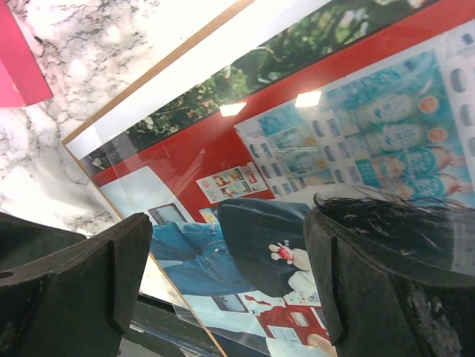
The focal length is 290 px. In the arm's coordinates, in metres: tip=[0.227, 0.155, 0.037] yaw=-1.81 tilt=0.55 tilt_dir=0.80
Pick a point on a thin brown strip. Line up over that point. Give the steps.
Thin brown strip: at (164, 63)
Where the gripper would land: (243, 199)
Gap right in the picture ≈ -0.042 m
Gap up in the picture ≈ 0.069 m
Picture right, in the arm's axes = (cos(yaw), sin(yaw)) = (cos(-1.81), sin(-1.81)) = (-0.237, -0.972)
Picture up, in the arm's axes = (-sin(yaw), cos(yaw)) = (0.972, -0.237)
Move = gap right × picture right + gap up × picture up = -0.042 × (-0.237, -0.972) + 0.069 × (0.972, -0.237) = (0.077, 0.024) m
Target = tip + move = (0.227, 0.155) + (0.077, 0.024) = (0.304, 0.179) m
Distance to move = √(0.077² + 0.024²) = 0.081 m
Lined up already (within 0.02 m)? 0.081 ≥ 0.02, so no
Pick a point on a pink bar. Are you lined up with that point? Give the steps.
Pink bar: at (24, 85)
Where the gripper would land: (243, 199)
Gap right in the picture ≈ -0.143 m
Gap up in the picture ≈ 0.050 m
Picture right, in the arm's axes = (cos(yaw), sin(yaw)) = (cos(-1.81), sin(-1.81)) = (-0.237, -0.972)
Picture up, in the arm's axes = (-sin(yaw), cos(yaw)) = (0.972, -0.237)
Move = gap right × picture right + gap up × picture up = -0.143 × (-0.237, -0.972) + 0.050 × (0.972, -0.237) = (0.082, 0.127) m
Target = tip + move = (0.227, 0.155) + (0.082, 0.127) = (0.309, 0.282) m
Distance to move = √(0.082² + 0.127²) = 0.151 m
Lined up (within 0.02 m)? 0.151 ≥ 0.02, so no
